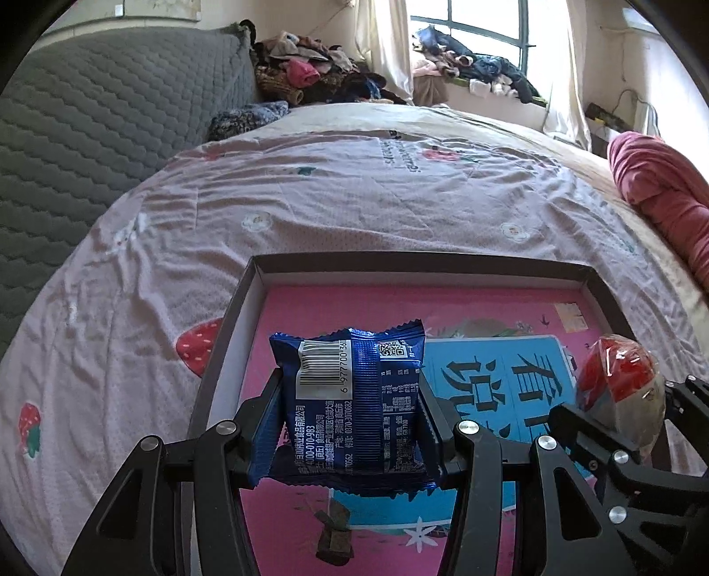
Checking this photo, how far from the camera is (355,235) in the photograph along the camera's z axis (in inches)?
9.45

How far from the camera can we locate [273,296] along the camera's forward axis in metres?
0.201

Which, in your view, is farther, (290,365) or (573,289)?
(573,289)

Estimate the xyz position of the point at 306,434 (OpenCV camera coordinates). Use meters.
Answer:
(-0.016, 0.048, 0.092)

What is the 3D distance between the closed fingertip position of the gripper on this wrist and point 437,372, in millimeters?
62

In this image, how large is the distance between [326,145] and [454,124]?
0.581m

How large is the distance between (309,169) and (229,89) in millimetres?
920

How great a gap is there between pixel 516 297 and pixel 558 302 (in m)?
0.046

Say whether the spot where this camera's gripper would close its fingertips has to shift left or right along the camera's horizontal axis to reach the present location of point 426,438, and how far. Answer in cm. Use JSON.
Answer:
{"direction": "right", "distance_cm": 2.6}

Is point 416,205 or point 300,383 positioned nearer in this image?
point 300,383

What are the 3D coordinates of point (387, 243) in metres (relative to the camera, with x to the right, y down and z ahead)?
(0.033, -0.053, 0.233)

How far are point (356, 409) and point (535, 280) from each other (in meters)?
0.193

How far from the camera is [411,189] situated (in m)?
0.305

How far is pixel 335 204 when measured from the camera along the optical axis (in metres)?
0.284

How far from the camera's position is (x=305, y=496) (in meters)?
0.115

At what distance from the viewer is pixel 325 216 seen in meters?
0.267

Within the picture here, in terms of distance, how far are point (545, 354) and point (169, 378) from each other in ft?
0.891

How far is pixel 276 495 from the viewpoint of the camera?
114 mm

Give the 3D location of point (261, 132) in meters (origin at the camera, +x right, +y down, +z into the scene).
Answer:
(-0.271, -0.524, 0.688)

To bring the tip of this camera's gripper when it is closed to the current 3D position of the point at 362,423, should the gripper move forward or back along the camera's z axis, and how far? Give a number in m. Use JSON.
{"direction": "back", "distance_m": 0.036}

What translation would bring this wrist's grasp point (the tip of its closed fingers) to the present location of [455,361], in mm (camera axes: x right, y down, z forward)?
(67, 2, 33)

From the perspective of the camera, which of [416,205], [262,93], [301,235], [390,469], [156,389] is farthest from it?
[262,93]

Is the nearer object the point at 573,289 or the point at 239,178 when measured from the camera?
the point at 573,289

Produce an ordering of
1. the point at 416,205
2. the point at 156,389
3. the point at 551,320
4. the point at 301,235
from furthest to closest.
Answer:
1. the point at 416,205
2. the point at 301,235
3. the point at 551,320
4. the point at 156,389

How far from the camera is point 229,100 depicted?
0.802 metres

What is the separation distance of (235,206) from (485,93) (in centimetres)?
256.8

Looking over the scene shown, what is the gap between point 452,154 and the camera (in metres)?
0.431
